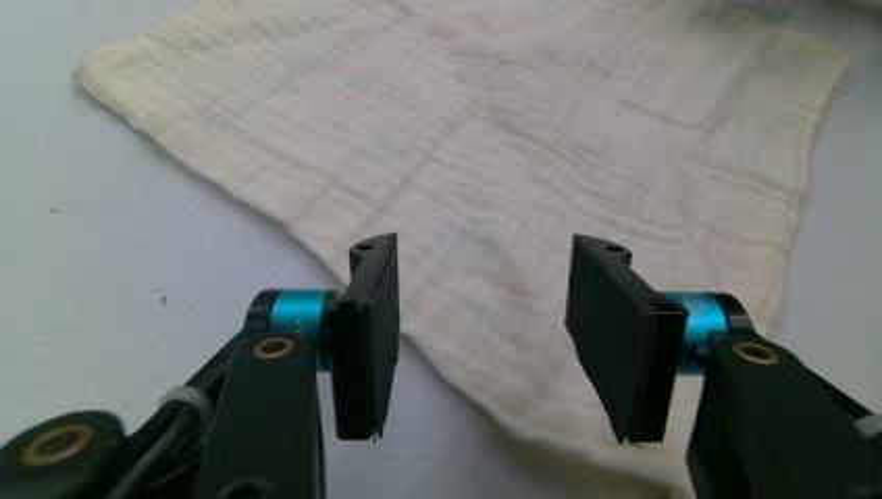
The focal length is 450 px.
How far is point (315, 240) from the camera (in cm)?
15.5
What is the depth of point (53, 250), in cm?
14.5
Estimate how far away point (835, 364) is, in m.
0.142
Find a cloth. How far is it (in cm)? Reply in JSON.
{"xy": [485, 127], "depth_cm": 19.7}
